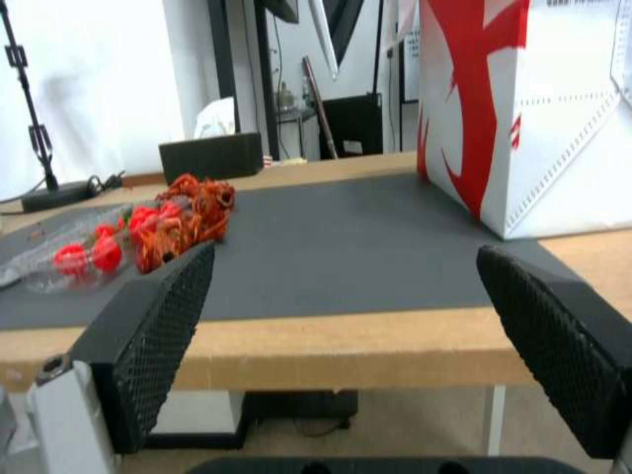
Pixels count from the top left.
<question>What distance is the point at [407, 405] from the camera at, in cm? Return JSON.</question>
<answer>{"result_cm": 122.1}</answer>
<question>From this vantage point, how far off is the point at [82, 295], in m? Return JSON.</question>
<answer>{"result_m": 0.327}</answer>
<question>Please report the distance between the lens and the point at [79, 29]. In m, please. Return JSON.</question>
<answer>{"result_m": 0.837}</answer>
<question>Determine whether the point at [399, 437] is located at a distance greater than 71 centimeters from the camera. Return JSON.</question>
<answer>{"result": true}</answer>
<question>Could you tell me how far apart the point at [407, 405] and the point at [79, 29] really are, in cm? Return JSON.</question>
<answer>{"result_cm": 137.5}</answer>
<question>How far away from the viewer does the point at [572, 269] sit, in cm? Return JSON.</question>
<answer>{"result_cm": 26.0}</answer>
